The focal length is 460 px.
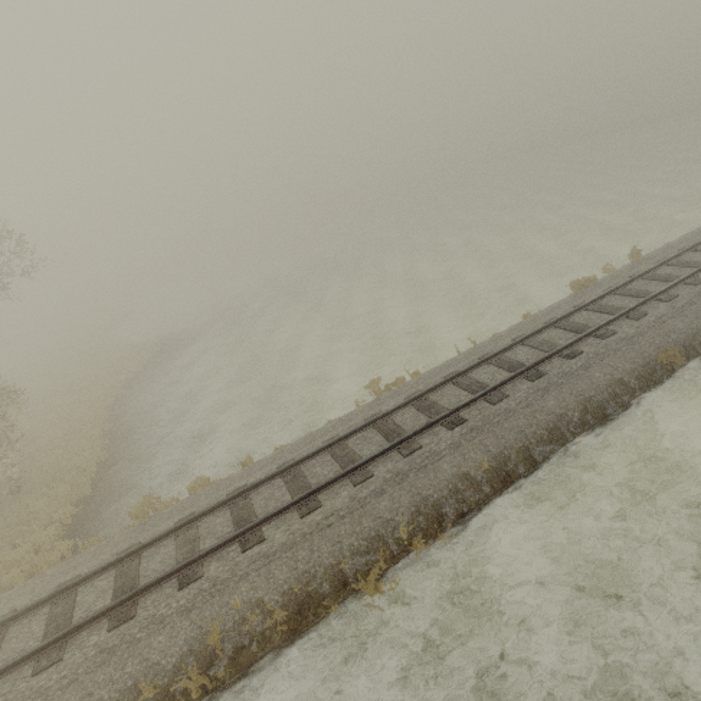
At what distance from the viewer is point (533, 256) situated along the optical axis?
2636 centimetres

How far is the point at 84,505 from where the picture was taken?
1638cm

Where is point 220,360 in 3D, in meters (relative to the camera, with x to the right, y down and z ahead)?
(-7.18, 0.55, 26.65)

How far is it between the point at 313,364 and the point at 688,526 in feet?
52.5

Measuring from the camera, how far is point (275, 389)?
20.6 m

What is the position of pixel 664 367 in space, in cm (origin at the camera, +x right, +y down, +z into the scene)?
(847, 46, 1176)

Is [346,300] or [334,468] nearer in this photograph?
[334,468]

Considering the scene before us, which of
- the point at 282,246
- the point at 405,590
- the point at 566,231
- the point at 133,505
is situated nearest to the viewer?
the point at 405,590

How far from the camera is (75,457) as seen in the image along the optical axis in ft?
63.0

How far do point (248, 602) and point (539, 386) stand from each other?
28.3 ft

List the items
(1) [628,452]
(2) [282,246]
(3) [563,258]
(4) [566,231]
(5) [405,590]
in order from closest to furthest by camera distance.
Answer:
(5) [405,590] < (1) [628,452] < (3) [563,258] < (4) [566,231] < (2) [282,246]

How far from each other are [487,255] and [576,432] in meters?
20.8

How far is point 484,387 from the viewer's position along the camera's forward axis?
12.9 m

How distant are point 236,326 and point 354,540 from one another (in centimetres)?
2460

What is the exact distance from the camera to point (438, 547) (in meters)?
9.67

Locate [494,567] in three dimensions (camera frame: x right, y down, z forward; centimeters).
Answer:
(291, 435, 907)

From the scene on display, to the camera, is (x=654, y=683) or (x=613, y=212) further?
(x=613, y=212)

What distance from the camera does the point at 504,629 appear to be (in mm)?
7905

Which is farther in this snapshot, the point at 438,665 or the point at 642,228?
the point at 642,228

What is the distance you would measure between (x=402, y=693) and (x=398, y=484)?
13.3 ft
